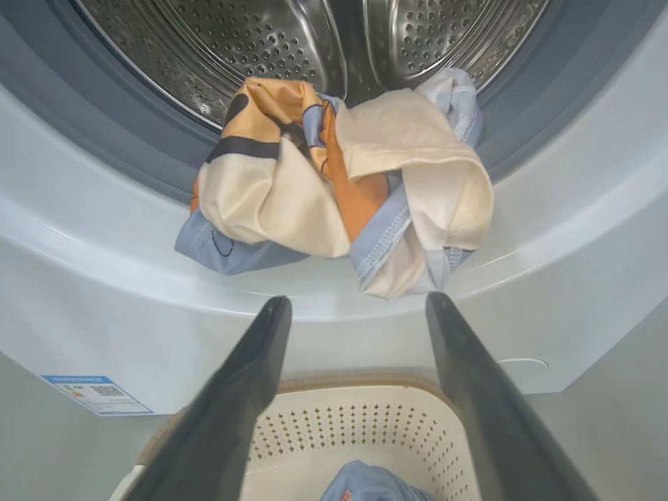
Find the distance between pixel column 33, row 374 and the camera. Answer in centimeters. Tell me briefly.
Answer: Roughly 33.0 cm.
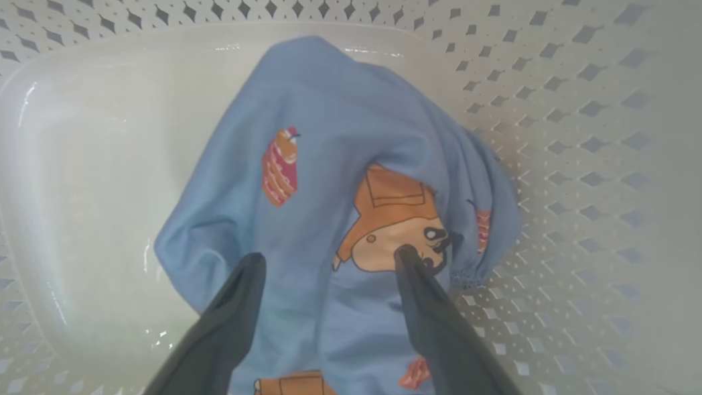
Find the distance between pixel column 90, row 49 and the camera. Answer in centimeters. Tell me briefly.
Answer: Roughly 15.5 cm.
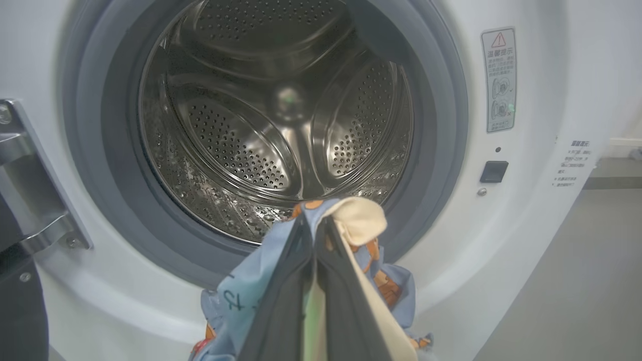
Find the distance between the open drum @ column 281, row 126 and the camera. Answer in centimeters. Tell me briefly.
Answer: Roughly 53.0 cm.
